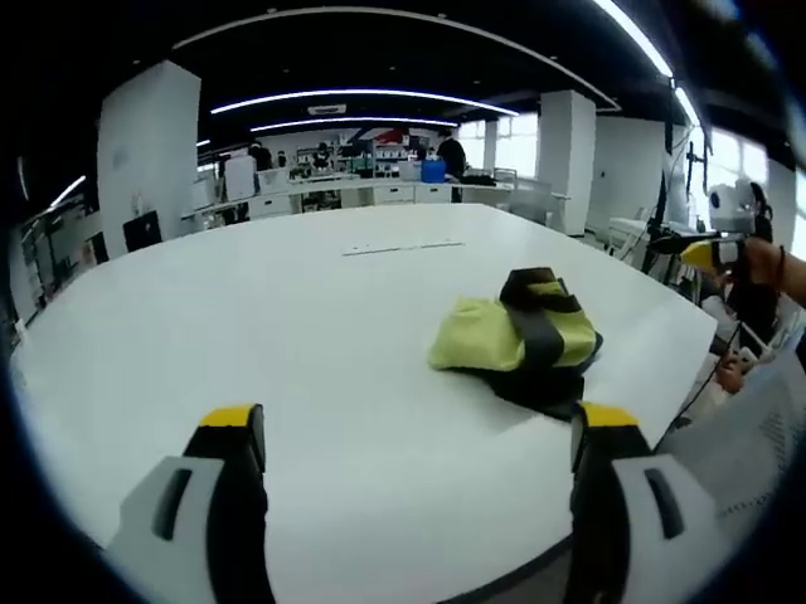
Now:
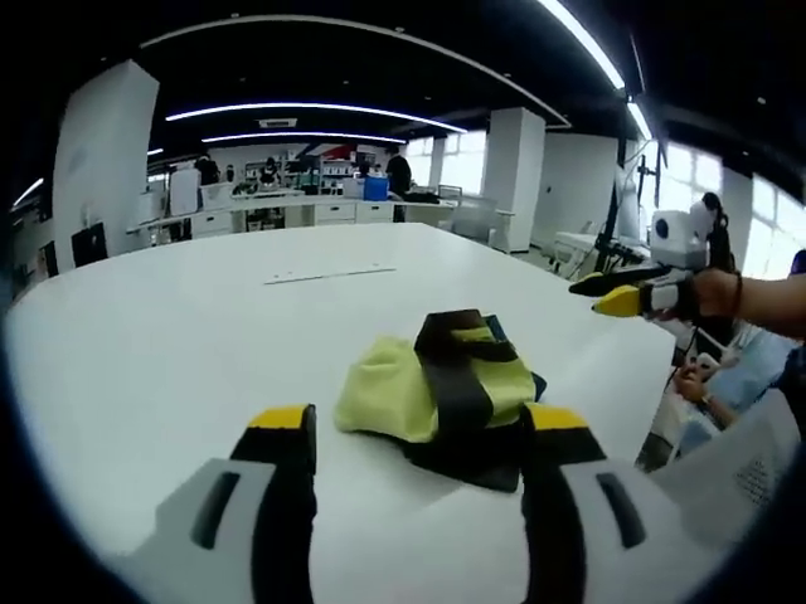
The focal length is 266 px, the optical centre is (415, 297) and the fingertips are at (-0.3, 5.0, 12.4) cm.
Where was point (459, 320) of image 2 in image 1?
[535, 276]
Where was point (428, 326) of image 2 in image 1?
[512, 280]
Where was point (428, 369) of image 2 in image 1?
[513, 313]
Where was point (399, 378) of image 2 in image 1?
[491, 320]
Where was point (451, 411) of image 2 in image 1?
[534, 343]
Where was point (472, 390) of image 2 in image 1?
[548, 330]
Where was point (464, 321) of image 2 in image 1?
[539, 277]
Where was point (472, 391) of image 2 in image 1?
[548, 331]
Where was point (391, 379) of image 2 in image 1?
[483, 321]
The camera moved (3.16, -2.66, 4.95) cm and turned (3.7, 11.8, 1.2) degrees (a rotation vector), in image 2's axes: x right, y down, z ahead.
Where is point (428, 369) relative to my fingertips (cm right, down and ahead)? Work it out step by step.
In image 1: (513, 313)
Lens distortion: small
Without the rotation = (513, 313) rotated by (-3.7, -11.8, -1.2) degrees = (455, 328)
Parallax in y = 328 - 369 = -41 px
Pixels from centre = 328 - 297 = 31 px
Depth = (focal length * move down - pixels from centre * move ahead) / parallax = (266 * (-2.66) - 31 * 4.95) / (-41) = (-707.56 - 153.45) / (-41) = -861.01 / (-41) = 21.0 cm
Right of the camera = (x - centre x) * depth / focal length = (428 - 415) * 21.0 / 266 = 1.0 cm
Down from the camera = (y - centre y) * depth / focal length = (369 - 297) * 21.0 / 266 = 5.7 cm
Offset = (right, down, depth) - fingertips = (1.0, 5.7, 21.0) - (-0.3, 5.0, 12.4) = (1.3, 0.7, 8.6) cm
Between the fingers? no
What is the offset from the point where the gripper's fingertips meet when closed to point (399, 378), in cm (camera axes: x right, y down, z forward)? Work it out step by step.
In image 1: (491, 320)
Lens distortion: small
Without the rotation = (491, 320) rotated by (-3.7, -11.8, -1.2) degrees = (435, 335)
Parallax in y = 335 - 378 = -43 px
Pixels from centre = 335 - 297 = 38 px
Depth = (focal length * move down - pixels from centre * move ahead) / parallax = (266 * (-2.66) - 38 * 4.95) / (-43) = (-707.56 - 188.1) / (-43) = -895.66 / (-43) = 20.8 cm
Right of the camera ~ -1.2 cm
Down from the camera ~ 6.5 cm
Offset = (right, down, depth) - fingertips = (-1.2, 6.5, 20.8) - (-0.3, 5.0, 12.4) = (-0.9, 1.5, 8.4) cm
Between the fingers? no
